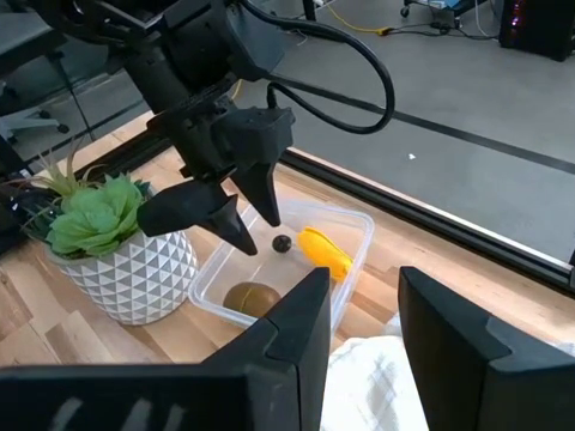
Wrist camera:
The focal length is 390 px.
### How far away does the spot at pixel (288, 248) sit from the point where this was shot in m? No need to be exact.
Maybe 0.52 m.

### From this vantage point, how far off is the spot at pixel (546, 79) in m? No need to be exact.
Roughly 2.19 m.

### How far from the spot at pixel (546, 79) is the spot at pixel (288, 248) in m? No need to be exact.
roughly 2.46 m

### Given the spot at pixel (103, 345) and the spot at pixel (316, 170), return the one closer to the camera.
Looks like the spot at pixel (103, 345).

